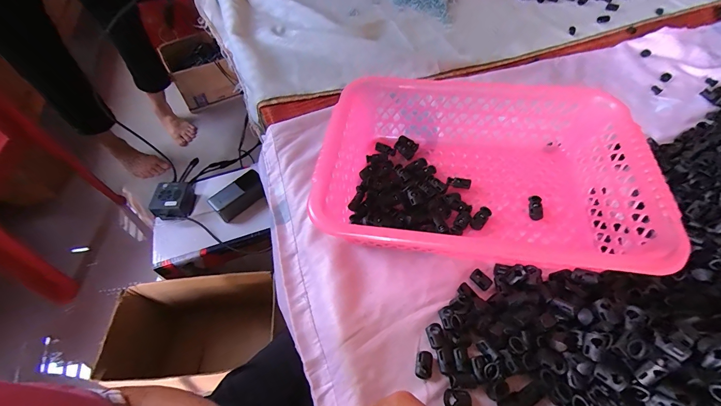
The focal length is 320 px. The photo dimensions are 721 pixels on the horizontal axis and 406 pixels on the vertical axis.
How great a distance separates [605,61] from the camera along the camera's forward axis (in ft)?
1.684

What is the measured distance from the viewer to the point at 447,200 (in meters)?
0.350

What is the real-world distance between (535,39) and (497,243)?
41.9 centimetres

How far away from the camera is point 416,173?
0.383m

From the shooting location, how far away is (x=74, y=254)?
3.634 ft

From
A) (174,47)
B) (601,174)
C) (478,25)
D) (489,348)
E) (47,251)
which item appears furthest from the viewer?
(174,47)

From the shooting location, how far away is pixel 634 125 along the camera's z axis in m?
0.320

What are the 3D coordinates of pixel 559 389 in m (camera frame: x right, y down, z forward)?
(0.153, 0.143, 0.249)

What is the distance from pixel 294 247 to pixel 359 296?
0.098 metres

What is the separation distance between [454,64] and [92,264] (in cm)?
137.2

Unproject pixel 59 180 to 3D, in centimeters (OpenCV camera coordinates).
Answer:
(-82.4, -6.0, 88.6)

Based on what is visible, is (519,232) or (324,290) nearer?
(324,290)

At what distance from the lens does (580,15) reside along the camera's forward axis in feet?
1.986

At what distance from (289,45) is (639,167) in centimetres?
51.6

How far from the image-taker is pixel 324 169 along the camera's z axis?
312mm

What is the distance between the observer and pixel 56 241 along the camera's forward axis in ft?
3.450

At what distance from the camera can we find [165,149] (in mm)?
1170

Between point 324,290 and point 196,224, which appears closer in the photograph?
point 324,290

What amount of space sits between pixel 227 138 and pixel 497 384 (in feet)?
3.992

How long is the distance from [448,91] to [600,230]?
0.707 ft

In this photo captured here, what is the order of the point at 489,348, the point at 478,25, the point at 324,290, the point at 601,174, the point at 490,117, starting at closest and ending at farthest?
the point at 489,348 → the point at 324,290 → the point at 601,174 → the point at 490,117 → the point at 478,25

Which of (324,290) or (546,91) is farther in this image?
(546,91)

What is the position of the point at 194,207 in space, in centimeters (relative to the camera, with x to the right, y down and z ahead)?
(-39.3, 1.2, 76.5)
